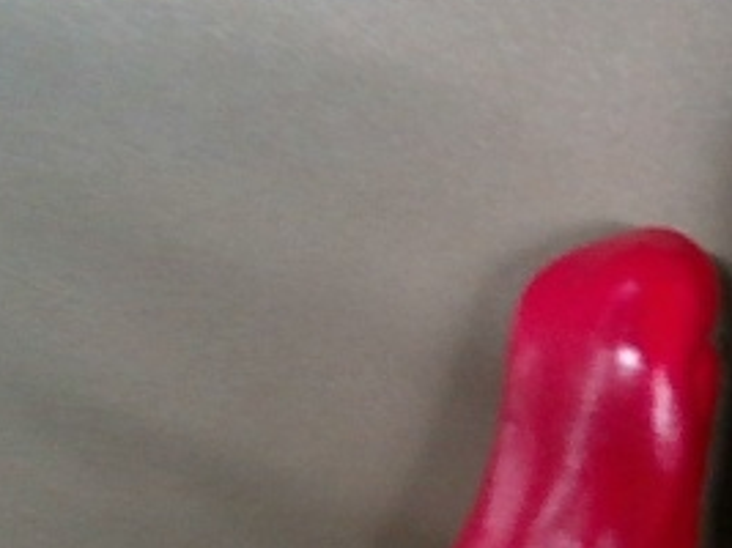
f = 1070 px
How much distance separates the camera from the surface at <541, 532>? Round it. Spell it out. Five inches.
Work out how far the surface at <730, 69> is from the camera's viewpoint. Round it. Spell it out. Five inches.
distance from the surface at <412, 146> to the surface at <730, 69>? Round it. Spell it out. Two inches.
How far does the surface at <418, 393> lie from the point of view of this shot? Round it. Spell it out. Six inches.
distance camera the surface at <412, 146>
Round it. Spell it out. Six inches.
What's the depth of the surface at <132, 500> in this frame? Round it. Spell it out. Seven inches.
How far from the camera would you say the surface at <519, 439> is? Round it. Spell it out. Five inches.
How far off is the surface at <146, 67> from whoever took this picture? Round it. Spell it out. Six inches.
